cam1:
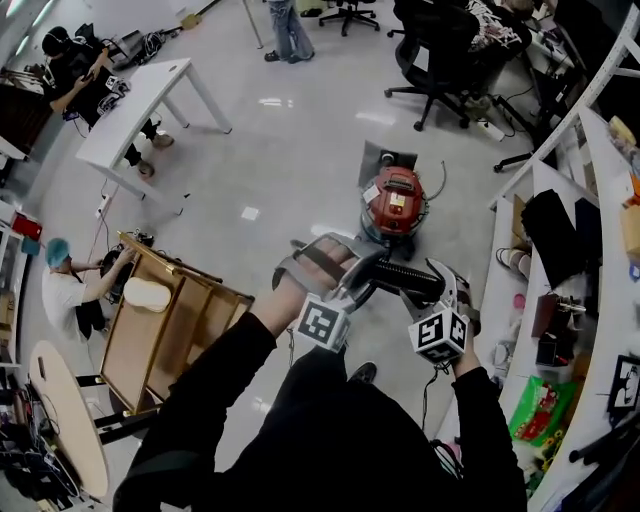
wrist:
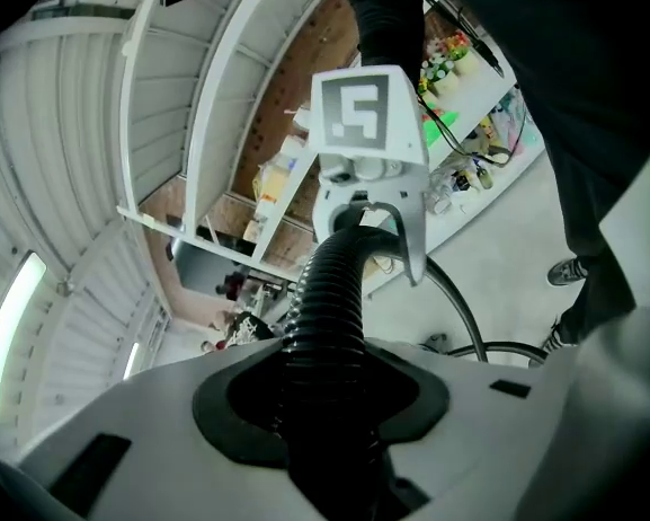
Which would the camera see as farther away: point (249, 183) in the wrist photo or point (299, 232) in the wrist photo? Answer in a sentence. Point (299, 232) in the wrist photo is further away.
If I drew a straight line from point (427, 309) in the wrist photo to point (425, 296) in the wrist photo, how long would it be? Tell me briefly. Around 0.095 m, point to point.
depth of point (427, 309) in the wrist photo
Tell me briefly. Looks like 1.012 m.
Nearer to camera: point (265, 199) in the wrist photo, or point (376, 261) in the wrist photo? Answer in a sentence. Point (265, 199) in the wrist photo is closer.
